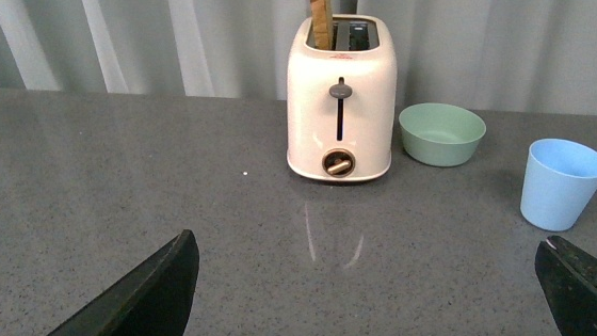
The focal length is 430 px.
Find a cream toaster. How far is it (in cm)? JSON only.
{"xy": [339, 88], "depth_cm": 44.8}
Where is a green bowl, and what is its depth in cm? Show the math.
Pixel: (440, 133)
Edge pixels: (402, 134), (483, 134)
Apparent span = 483 - 402 = 81 px
True span ≈ 11.7 cm
Depth = focal length * true span / apparent span = 430 * 11.7 / 81 = 62.1 cm
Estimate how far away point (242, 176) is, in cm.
55.9
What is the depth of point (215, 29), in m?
0.699
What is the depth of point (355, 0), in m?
0.668
